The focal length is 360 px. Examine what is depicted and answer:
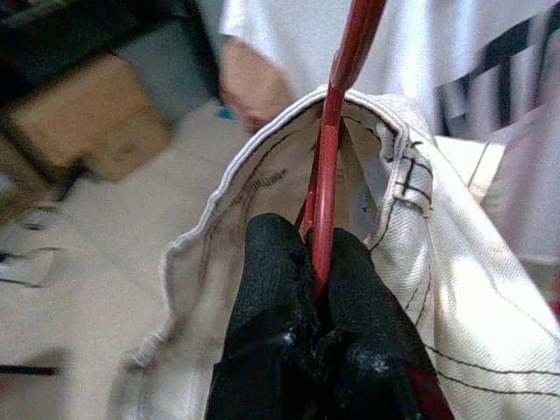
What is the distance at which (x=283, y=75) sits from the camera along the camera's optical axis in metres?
0.43

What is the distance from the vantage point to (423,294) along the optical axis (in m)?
0.11

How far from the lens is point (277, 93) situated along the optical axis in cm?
43.9

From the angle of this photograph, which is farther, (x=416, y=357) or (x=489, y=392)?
(x=489, y=392)

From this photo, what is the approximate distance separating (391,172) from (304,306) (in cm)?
5.9

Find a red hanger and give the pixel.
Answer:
(336,122)

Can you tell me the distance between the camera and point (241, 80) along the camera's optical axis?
437mm

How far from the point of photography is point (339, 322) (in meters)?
0.06

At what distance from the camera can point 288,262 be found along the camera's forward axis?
6.9 centimetres

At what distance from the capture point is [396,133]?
0.321 feet

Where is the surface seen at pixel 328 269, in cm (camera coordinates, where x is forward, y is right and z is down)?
(7.1, 1.0, 1.3)

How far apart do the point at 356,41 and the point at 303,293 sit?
5.2 centimetres

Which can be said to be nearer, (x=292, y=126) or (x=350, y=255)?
(x=350, y=255)

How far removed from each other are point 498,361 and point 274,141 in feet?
0.33

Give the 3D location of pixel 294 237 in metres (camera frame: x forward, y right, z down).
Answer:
(0.078, 0.003, 0.007)

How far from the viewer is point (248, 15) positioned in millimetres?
400

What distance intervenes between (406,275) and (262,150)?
2.37 inches
